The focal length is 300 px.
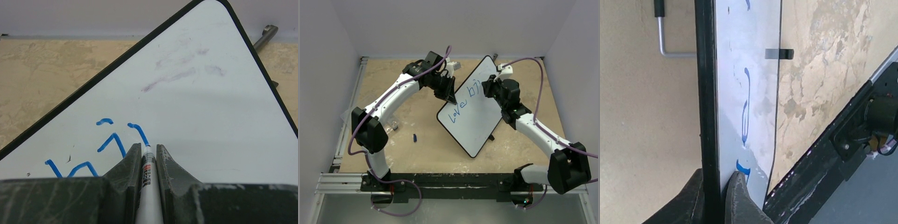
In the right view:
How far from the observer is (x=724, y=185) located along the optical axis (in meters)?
0.116

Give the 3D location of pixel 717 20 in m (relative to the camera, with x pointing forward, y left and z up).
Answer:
(0.097, 0.010, 0.030)

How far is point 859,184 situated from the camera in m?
0.583

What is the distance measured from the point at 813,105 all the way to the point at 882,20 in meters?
0.199

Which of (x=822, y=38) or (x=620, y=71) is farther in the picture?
(x=822, y=38)

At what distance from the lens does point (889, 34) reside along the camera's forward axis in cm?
53.9

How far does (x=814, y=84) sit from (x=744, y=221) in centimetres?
40.0

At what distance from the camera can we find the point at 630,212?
334mm

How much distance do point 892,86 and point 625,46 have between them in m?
0.477

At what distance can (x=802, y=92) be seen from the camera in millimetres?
450

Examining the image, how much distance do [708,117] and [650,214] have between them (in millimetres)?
294

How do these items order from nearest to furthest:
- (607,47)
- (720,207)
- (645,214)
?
1. (720,207)
2. (607,47)
3. (645,214)

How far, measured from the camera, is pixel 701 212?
90 millimetres

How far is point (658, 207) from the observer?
354 millimetres

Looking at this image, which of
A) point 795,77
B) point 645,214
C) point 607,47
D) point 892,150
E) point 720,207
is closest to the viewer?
point 720,207

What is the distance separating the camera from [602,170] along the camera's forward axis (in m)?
0.307

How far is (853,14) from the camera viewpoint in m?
0.474

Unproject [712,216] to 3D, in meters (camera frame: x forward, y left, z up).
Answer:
(0.105, 0.013, -0.038)

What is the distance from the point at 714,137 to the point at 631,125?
0.237 metres

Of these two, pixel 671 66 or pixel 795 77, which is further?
pixel 795 77

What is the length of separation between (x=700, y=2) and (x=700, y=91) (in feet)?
0.094

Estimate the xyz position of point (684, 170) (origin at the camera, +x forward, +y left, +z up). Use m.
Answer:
(0.364, 0.081, -0.073)

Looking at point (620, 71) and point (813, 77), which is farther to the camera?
point (813, 77)
